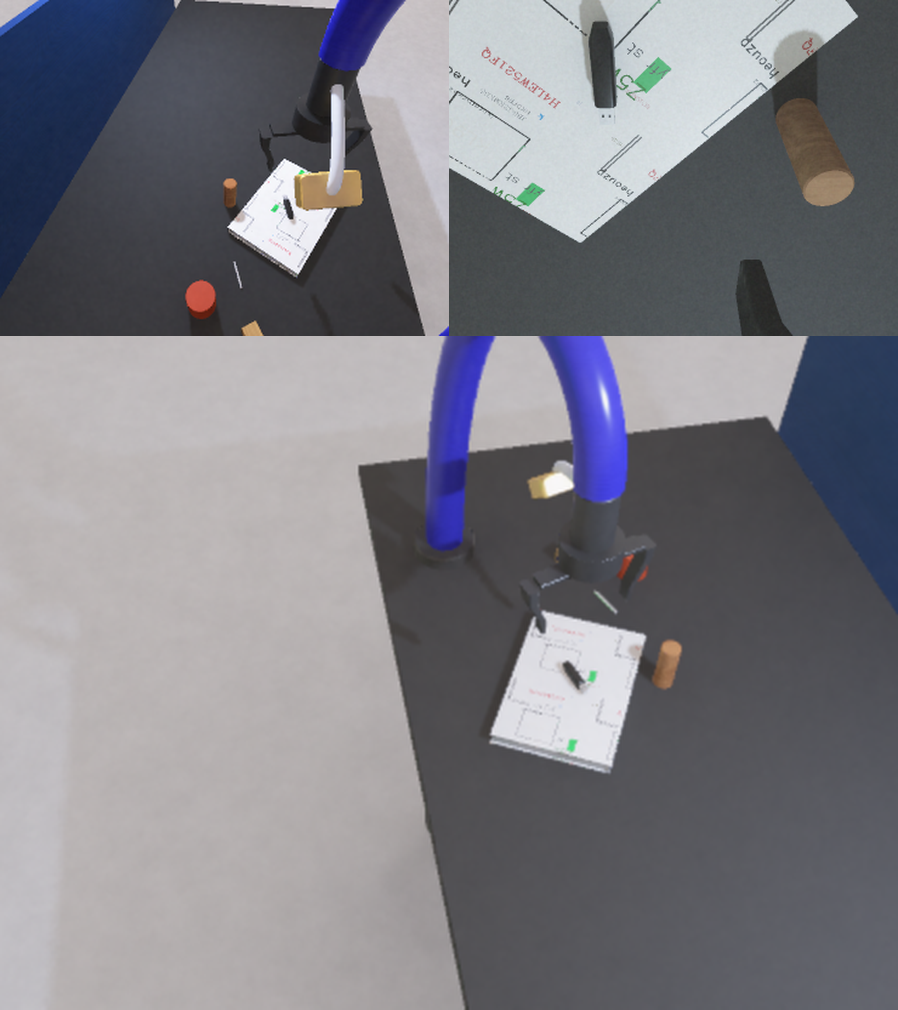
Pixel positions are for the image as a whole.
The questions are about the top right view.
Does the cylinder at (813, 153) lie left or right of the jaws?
Right, judging by the image.

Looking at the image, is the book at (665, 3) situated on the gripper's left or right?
Right, I think.

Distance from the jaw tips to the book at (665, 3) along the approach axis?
132 mm forward.

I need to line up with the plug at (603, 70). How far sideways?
Estimate: 3 mm to the right.

